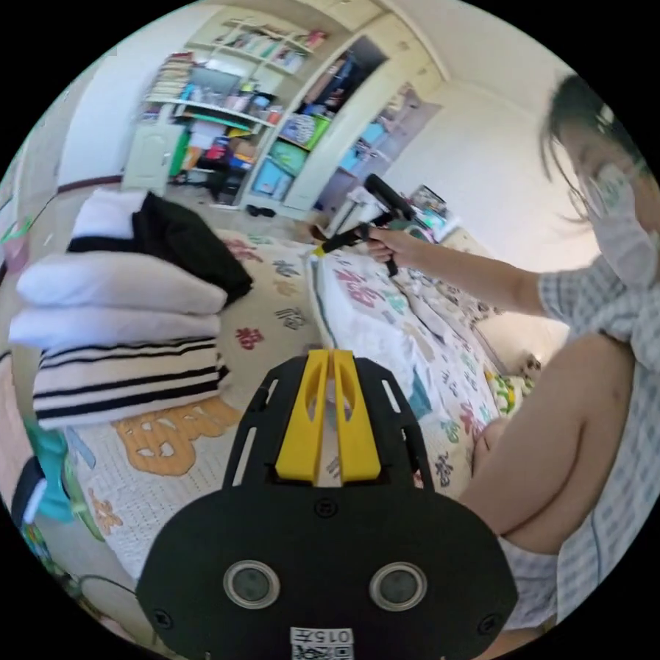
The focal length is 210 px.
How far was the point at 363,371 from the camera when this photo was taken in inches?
3.95

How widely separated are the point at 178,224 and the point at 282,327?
0.956 ft

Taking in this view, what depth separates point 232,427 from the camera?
239 mm

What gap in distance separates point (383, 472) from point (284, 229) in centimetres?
220.9

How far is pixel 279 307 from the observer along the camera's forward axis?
1.455 ft

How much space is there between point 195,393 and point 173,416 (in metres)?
0.043

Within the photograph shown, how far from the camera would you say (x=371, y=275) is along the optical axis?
942 millimetres

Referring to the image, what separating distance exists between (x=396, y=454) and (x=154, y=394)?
10.68 inches

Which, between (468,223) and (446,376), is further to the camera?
(468,223)

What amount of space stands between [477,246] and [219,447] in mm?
2177

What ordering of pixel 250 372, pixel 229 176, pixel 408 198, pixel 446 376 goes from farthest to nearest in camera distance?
pixel 408 198 → pixel 229 176 → pixel 446 376 → pixel 250 372

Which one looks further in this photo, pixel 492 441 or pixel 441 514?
pixel 492 441

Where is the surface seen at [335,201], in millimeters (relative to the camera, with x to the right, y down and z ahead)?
(63, -1635, 2359)

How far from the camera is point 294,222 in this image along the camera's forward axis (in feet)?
6.615

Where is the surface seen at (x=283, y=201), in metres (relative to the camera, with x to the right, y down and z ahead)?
(-0.506, -1.418, 1.996)

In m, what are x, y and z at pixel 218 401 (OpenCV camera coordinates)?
(-0.158, 0.098, 0.255)

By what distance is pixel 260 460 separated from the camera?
0.194ft

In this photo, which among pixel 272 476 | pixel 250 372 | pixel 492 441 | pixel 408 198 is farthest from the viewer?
pixel 408 198

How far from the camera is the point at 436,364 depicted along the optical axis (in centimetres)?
70.7

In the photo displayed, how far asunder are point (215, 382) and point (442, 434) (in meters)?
0.545

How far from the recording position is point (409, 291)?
39.44 inches

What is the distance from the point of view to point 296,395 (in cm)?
8.8

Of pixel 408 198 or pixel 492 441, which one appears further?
pixel 408 198
